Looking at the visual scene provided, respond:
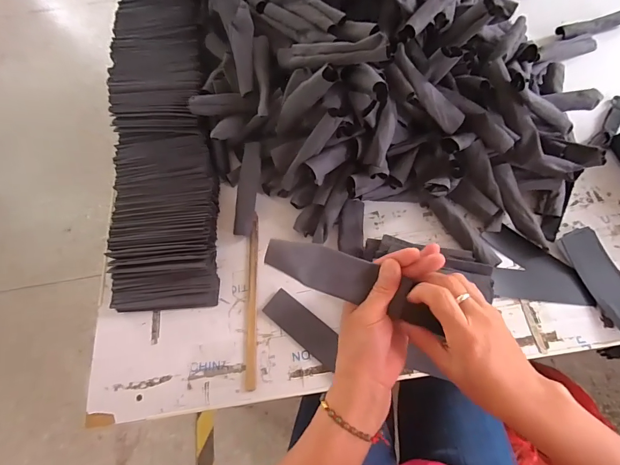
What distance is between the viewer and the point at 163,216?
57.9 cm

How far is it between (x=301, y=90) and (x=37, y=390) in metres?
1.51

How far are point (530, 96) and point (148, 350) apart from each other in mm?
642

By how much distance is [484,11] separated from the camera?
18.52 inches

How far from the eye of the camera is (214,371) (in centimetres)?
51.4

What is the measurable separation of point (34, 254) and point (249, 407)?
1.28m

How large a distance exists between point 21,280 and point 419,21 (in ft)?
6.23

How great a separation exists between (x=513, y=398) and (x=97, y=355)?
534mm

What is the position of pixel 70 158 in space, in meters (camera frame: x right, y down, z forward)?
(-1.195, -0.368, 1.864)

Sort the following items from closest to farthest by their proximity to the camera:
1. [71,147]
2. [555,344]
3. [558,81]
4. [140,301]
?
[555,344] → [140,301] → [558,81] → [71,147]

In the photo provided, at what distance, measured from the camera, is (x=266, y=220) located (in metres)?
0.60

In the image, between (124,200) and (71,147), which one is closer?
(124,200)

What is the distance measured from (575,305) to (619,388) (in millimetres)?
910

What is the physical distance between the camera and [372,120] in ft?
1.68

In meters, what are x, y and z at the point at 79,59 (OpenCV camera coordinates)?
(-1.255, -0.942, 2.030)

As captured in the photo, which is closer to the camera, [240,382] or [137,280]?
[240,382]

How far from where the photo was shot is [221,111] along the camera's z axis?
595mm

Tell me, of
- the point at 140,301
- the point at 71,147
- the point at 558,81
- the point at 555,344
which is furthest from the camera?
the point at 71,147

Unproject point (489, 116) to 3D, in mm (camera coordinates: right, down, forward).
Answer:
(258, -166, 512)

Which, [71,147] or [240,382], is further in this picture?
[71,147]

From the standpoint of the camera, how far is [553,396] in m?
0.29

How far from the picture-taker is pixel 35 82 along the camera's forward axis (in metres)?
1.90

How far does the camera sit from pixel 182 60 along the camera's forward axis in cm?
65.1
